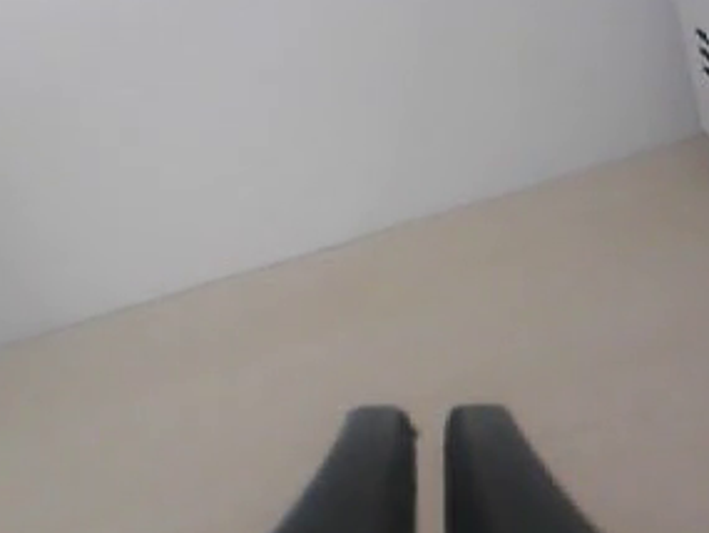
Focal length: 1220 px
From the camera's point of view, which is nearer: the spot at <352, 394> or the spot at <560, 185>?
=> The spot at <352, 394>.
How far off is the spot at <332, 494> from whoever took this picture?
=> 97 mm.
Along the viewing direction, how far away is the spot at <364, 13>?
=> 642 mm.
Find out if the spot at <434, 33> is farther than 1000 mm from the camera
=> No.
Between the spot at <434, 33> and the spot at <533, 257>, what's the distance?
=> 133 mm.
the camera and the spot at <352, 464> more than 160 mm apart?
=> No.
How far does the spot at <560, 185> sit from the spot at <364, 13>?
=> 148 mm.
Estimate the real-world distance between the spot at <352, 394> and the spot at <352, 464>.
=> 465 mm.
